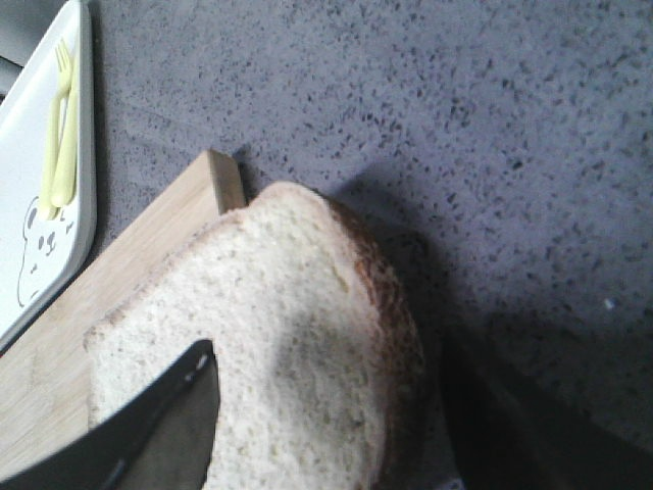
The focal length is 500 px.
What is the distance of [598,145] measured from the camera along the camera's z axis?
0.13 metres

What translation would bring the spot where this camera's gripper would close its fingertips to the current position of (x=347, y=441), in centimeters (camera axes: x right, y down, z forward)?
(0.3, 1.7, 0.2)

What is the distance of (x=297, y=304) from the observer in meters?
0.14

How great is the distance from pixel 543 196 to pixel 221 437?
0.365 feet

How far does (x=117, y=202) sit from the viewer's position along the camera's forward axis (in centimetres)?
30.8

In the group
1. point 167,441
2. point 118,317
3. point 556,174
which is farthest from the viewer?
point 118,317

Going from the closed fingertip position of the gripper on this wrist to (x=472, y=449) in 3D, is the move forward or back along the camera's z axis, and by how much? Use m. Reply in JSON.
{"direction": "back", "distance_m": 0.021}

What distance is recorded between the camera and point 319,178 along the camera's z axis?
0.19 meters

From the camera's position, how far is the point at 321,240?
139mm

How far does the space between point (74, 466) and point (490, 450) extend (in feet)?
0.21

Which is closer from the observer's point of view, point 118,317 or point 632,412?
point 632,412

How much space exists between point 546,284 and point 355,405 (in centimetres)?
5.7

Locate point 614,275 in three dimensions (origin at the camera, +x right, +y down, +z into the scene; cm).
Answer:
(6.8, 1.0, 11.8)

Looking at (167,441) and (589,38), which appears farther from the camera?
(589,38)

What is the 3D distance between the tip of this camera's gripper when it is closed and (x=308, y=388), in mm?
16

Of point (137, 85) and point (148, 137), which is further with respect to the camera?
point (137, 85)

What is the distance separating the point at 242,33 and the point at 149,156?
90 millimetres

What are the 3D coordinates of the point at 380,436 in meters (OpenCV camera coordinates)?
(0.013, 0.045, 0.113)

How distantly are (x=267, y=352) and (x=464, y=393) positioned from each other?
61 millimetres

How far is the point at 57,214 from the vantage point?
0.36 meters

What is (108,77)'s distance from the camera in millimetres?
368

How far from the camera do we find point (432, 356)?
0.14 m

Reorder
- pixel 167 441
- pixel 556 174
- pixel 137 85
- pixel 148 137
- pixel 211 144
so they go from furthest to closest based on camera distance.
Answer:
pixel 137 85
pixel 148 137
pixel 211 144
pixel 556 174
pixel 167 441

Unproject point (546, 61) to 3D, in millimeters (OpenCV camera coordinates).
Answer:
(63, -48, 143)

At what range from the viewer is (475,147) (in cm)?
15.1

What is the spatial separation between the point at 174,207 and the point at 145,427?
0.16 metres

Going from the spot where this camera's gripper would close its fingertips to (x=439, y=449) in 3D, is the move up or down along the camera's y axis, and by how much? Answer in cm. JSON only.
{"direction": "down", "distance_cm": 2.6}
